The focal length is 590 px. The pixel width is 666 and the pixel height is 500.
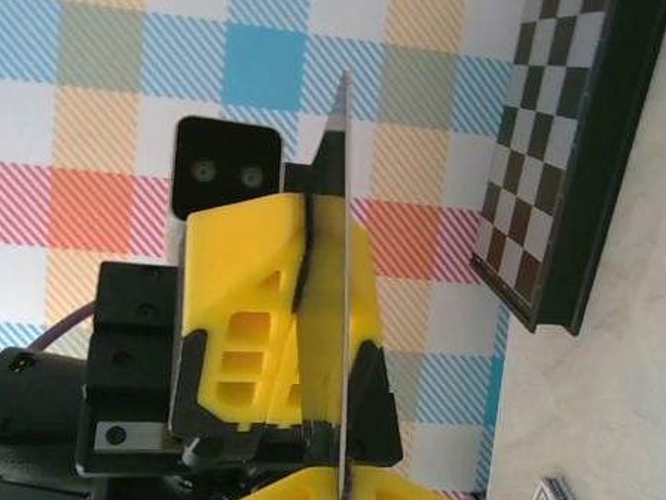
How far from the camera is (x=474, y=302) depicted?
699 millimetres

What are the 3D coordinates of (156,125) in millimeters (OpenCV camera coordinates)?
(-191, -134, 640)

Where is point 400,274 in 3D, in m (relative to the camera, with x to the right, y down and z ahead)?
(0.079, 0.029, 0.686)

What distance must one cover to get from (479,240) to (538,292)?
0.158 meters

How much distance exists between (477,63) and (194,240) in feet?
2.004

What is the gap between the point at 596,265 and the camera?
1.578 ft

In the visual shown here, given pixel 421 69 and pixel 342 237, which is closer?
pixel 342 237

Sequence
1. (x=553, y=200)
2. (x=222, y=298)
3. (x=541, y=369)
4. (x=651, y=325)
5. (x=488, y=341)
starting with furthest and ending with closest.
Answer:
(x=488, y=341), (x=541, y=369), (x=553, y=200), (x=651, y=325), (x=222, y=298)

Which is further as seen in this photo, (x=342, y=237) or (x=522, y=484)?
(x=522, y=484)

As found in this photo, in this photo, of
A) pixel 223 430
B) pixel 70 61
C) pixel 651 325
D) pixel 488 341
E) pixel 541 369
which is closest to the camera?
pixel 223 430

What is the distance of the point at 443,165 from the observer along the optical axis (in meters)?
0.684

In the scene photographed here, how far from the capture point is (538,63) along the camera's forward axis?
21.34 inches

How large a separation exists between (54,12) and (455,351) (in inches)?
22.90

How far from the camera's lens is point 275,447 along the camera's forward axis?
175 millimetres

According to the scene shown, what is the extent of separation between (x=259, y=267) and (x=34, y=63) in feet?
1.993

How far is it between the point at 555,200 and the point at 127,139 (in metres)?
0.441

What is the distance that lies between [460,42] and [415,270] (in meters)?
0.265

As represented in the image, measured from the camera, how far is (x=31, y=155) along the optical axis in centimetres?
62.6

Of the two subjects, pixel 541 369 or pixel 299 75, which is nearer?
pixel 541 369

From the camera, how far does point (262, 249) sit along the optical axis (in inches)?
5.21

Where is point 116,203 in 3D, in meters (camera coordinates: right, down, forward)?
(-0.236, -0.051, 0.640)

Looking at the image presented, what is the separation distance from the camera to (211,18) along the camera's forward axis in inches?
25.22

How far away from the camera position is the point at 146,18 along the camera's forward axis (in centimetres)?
63.2
